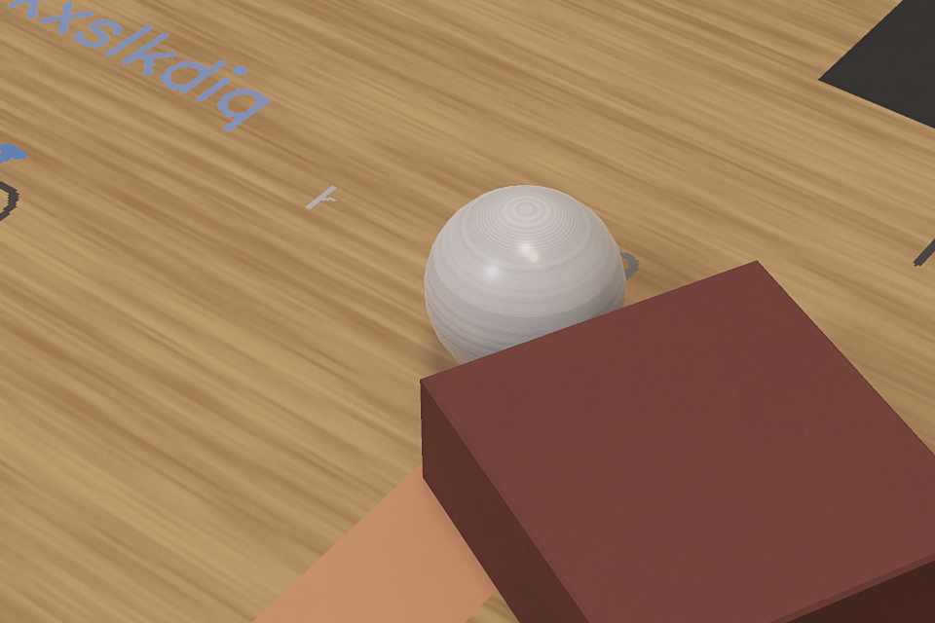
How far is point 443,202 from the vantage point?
1.569 feet

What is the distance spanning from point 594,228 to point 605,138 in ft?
0.264

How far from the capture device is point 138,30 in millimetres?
526

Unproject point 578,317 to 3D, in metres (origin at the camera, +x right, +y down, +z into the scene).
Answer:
(0.021, 0.001, 0.412)

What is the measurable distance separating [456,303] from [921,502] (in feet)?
0.315

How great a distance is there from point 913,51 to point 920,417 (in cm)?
12.4

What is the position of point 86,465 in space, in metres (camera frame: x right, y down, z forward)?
(-0.074, 0.030, 0.420)

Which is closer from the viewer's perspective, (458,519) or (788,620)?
(788,620)

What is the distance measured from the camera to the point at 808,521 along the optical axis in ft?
1.219

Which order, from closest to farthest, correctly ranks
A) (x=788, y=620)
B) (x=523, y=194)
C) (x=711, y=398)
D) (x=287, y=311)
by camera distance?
(x=788, y=620) → (x=711, y=398) → (x=523, y=194) → (x=287, y=311)

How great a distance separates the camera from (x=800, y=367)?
39.9 cm

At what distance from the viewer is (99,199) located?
48.0 cm

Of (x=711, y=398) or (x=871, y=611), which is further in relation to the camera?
(x=711, y=398)

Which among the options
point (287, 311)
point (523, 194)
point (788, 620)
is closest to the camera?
point (788, 620)

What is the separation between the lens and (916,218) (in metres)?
0.474

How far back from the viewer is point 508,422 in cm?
38.9

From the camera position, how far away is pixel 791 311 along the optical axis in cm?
41.1

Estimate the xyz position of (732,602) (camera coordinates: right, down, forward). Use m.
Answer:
(0.044, 0.048, 0.359)

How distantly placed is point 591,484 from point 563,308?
0.146ft

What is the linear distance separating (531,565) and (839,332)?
0.106 m

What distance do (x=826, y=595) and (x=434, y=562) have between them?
7.8 cm

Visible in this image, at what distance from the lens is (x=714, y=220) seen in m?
0.473

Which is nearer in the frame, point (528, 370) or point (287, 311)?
point (528, 370)
